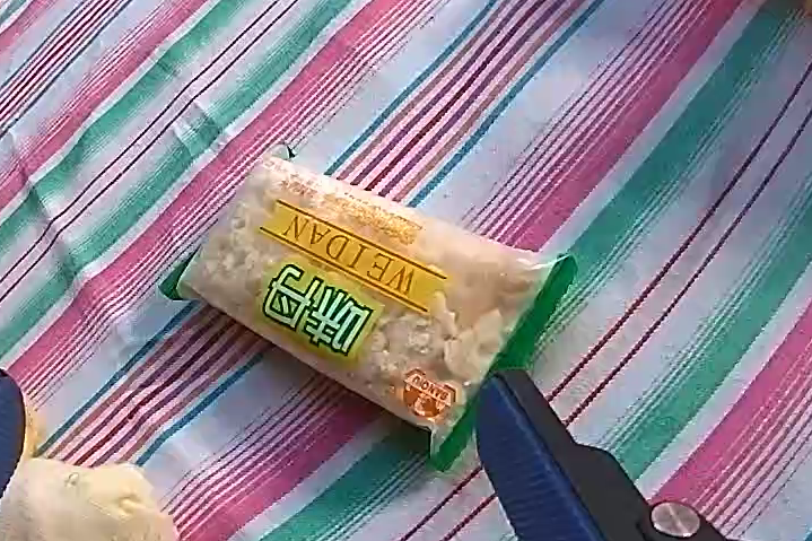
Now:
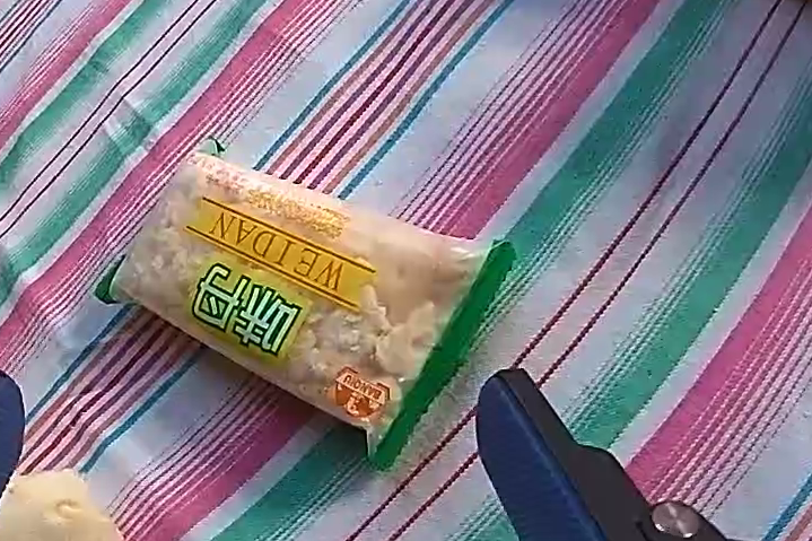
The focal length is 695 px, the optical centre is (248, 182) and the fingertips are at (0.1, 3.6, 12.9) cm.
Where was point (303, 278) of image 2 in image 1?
[375, 282]
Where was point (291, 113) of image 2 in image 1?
[362, 124]
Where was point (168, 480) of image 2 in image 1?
[226, 475]
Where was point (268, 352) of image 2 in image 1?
[337, 352]
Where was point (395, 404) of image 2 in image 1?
[460, 407]
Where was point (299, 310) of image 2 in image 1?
[371, 312]
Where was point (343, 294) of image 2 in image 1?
[414, 298]
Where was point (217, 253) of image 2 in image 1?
[290, 254]
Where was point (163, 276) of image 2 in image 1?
[233, 274]
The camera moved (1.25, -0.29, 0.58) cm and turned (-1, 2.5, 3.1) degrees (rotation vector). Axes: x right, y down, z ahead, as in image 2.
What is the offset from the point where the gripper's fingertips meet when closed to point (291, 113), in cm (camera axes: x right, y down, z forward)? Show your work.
In image 1: (362, 124)
Lens distortion: small
With the camera's turn undone = (362, 124) rotated by (1, -2.5, -3.1) degrees = (328, 107)
Parallax in x = 328 − 291 = 37 px
Pixels from centre = 328 − 248 = 80 px
Depth = (focal length × move right − pixels from centre × move ahead) / parallax = (695 × 1.25 − 80 × 0.58) / 37 = (868.75 − 46.4) / 37 = 822.35 / 37 = 22.2 cm
Right of the camera = (x − centre x) × depth / focal length = (291 − 248) × 22.2 / 695 = 1.4 cm
Down from the camera = (y − centre y) × depth / focal length = (113 − 182) × 22.2 / 695 = -2.2 cm
From the fingertips = (right, down, depth) − fingertips = (1.4, -2.2, 22.2) − (0.1, 3.6, 12.9) = (1.3, -5.8, 9.3) cm
Between the fingers? no
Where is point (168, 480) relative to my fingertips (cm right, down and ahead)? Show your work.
In image 1: (226, 475)
Lens distortion: too large to triangulate
Depth ≈ 18.4 cm
Right of the camera ≈ -2.3 cm
Down from the camera ≈ 8.5 cm
From the fingertips = (right, down, depth) − fingertips = (-2.3, 8.5, 18.4) − (0.1, 3.6, 12.9) = (-2.4, 4.9, 5.5) cm
Between the fingers? no
